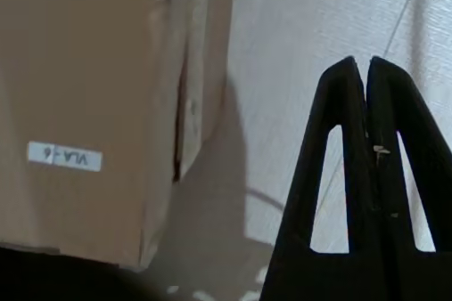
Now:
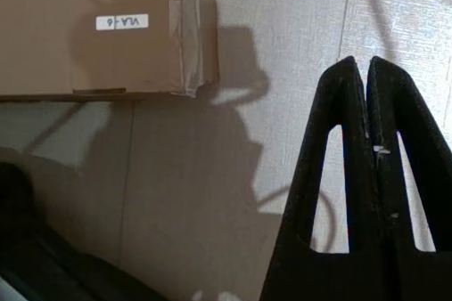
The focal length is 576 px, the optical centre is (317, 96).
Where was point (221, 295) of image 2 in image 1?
[193, 294]
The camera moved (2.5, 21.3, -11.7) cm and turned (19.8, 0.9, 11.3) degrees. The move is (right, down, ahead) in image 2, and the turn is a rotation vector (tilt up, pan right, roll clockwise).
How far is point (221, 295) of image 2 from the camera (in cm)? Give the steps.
Match in image 1: (193, 294)
Lens distortion: small
Without the rotation = (193, 294) rotated by (-19.8, -0.9, -11.3) degrees = (228, 588)
Shift in y = 588 − 295 = 293 px
Pixels from centre = 588 − 96 = 492 px
Depth = (focal length × move down − pixels from centre × move ahead) / shift = (576 × 21.3 − 492 × (-11.7)) / 293 = (12268.8 − (-5756.4)) / 293 = 18025.2 / 293 = 61.5 cm
